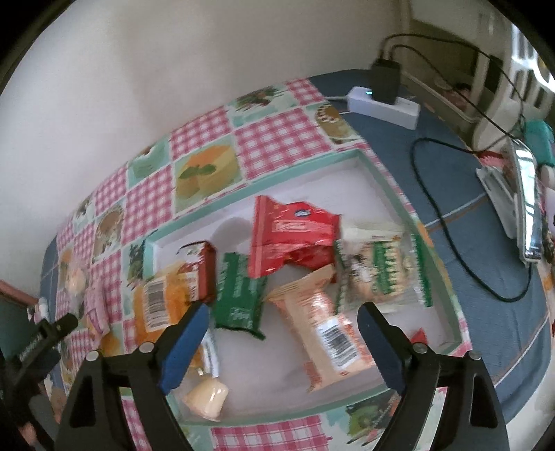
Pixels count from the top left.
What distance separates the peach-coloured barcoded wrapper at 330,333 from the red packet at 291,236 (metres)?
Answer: 0.082 m
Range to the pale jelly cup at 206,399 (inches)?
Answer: 5.8 in
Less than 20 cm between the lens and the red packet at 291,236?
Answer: yes
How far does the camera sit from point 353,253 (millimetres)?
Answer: 164 mm
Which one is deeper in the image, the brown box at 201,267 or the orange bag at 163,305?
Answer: the brown box
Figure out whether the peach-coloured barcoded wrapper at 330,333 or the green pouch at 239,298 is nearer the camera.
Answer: the peach-coloured barcoded wrapper
